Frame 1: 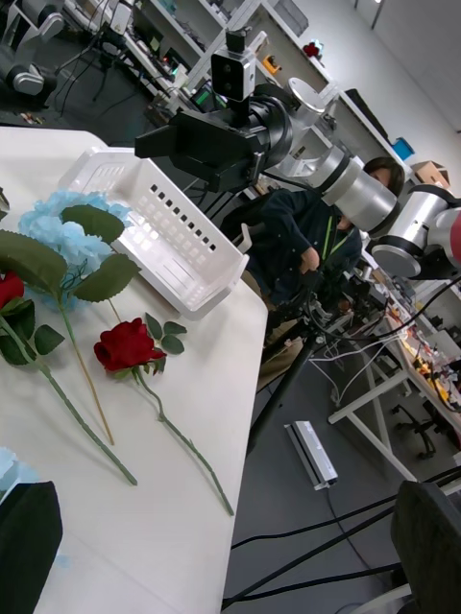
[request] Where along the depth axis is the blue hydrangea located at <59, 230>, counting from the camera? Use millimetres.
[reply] 446
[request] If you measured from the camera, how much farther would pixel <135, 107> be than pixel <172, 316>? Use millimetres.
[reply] 3756
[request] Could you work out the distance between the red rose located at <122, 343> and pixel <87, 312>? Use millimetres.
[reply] 99
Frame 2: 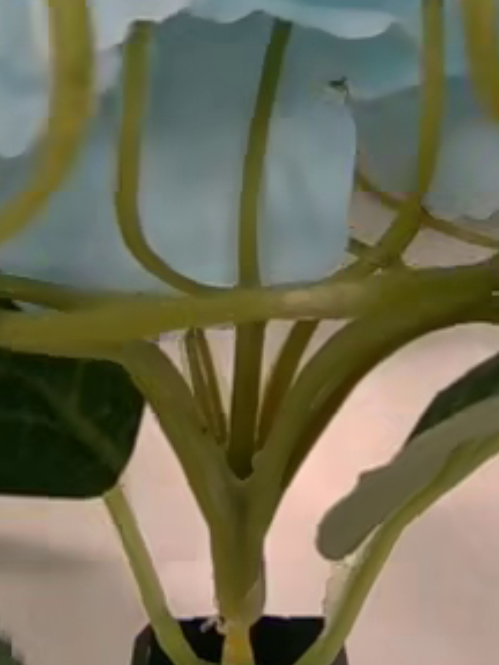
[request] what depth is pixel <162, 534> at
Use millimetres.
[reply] 149
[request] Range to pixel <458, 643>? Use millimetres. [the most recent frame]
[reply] 150
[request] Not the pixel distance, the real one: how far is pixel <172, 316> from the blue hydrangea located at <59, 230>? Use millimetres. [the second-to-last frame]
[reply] 322
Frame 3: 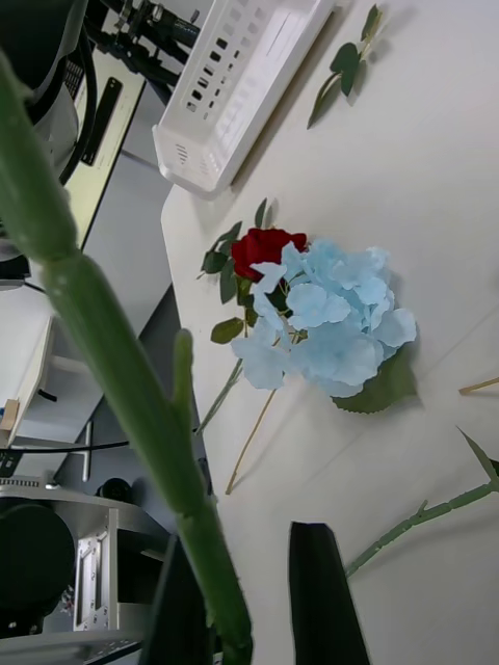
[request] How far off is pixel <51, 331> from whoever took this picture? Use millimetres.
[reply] 2938
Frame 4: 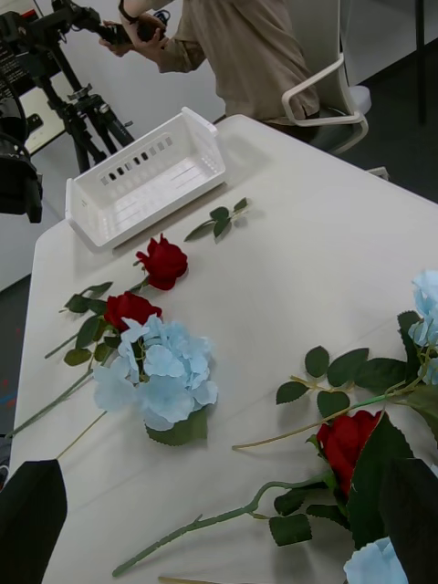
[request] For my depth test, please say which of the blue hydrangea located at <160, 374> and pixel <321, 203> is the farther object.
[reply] pixel <321, 203>
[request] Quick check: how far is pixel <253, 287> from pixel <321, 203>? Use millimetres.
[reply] 204
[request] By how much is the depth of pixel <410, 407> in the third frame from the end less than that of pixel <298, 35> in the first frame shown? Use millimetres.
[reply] 4685
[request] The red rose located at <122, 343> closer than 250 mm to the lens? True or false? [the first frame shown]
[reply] false
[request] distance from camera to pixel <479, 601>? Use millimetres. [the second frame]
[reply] 146
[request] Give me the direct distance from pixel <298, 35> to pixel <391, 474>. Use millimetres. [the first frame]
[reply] 5221
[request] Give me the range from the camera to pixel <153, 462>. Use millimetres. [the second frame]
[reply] 143
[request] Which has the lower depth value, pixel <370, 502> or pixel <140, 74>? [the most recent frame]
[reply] pixel <370, 502>
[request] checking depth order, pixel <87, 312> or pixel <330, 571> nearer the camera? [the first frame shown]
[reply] pixel <87, 312>
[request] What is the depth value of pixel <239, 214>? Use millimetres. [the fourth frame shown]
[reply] 698
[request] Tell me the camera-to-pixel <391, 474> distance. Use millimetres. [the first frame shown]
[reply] 3017
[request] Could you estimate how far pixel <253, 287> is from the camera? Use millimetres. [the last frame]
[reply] 551
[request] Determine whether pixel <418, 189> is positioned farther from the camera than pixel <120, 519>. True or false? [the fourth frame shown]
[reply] true
